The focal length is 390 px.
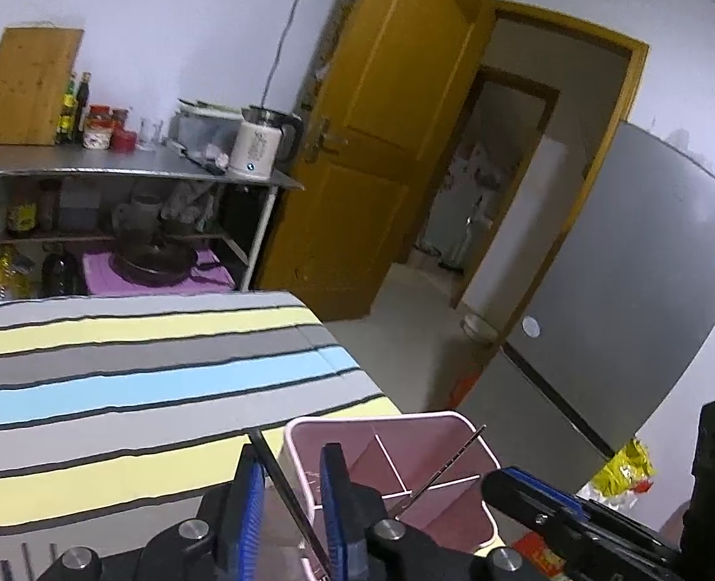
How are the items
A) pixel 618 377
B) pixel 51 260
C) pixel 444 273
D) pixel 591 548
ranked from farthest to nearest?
1. pixel 444 273
2. pixel 51 260
3. pixel 618 377
4. pixel 591 548

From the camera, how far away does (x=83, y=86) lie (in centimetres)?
95.8

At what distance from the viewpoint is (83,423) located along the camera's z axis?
0.264 meters

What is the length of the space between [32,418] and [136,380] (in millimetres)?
119

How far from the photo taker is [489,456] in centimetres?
24.5

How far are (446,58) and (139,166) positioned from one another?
4.597 feet

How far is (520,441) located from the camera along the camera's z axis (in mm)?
1030

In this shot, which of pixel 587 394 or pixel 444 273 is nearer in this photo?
pixel 587 394

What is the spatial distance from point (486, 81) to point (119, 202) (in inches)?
123.16

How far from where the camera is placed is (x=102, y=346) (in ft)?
1.168

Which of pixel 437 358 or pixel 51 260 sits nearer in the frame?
pixel 51 260

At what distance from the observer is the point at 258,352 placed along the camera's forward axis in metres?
0.465

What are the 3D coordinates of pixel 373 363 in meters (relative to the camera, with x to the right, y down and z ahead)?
(0.085, 0.362, 1.913)

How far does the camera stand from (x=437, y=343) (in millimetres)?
2425

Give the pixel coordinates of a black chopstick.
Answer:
[285, 497]

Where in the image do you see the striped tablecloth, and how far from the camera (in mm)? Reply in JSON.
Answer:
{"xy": [49, 394], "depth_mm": 269}

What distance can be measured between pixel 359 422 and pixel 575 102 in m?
3.042

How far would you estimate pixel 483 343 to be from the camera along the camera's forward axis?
271.1cm

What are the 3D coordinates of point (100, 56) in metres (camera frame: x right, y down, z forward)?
(-0.841, -0.898, 0.963)
